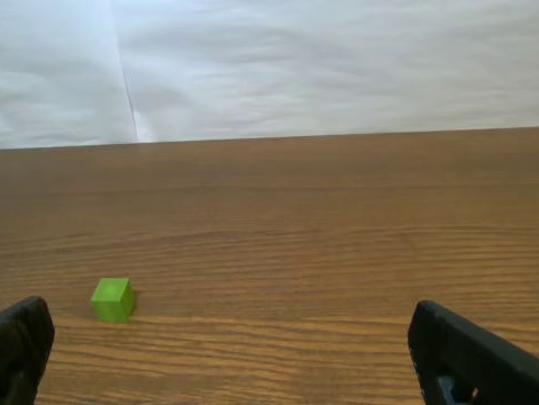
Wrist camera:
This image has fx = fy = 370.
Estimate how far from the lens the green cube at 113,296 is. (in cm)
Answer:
31.0 cm
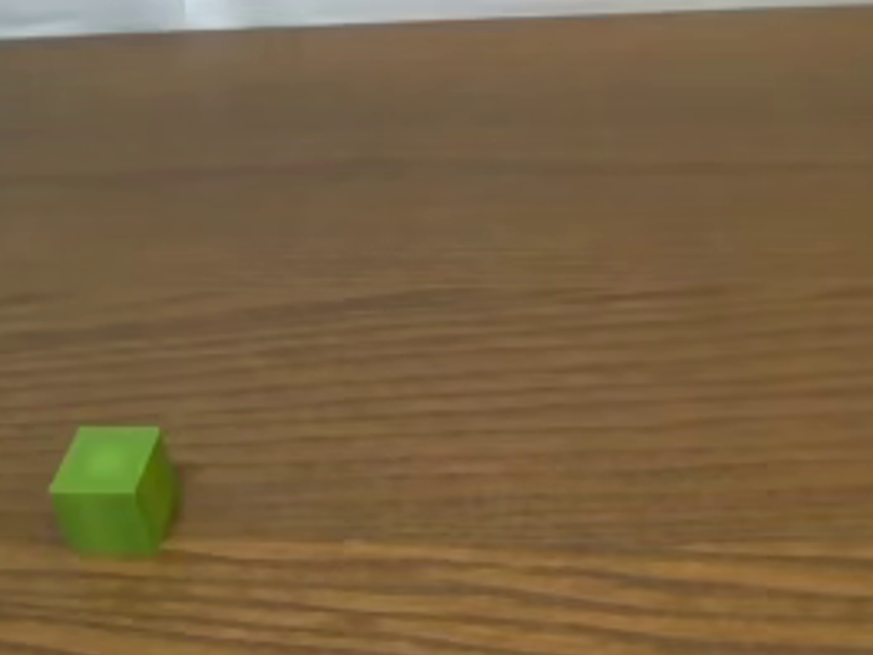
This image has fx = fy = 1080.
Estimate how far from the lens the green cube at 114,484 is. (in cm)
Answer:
30.9 cm
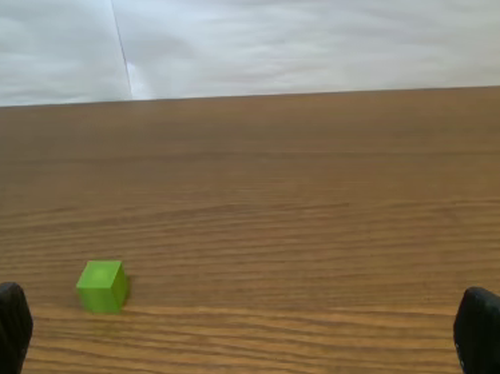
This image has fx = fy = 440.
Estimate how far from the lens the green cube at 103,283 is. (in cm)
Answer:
30.9 cm
